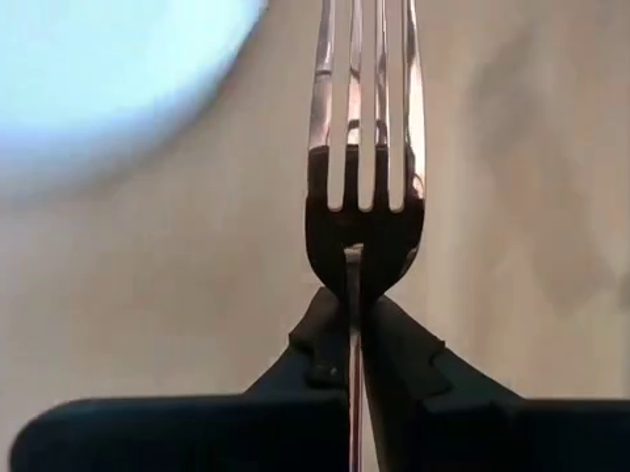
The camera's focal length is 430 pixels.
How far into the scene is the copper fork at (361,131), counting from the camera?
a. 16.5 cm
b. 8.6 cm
b.

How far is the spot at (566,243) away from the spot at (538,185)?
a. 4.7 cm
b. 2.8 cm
a.

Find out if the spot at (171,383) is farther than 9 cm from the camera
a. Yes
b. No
a.

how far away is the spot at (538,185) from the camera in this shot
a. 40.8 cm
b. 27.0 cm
b.

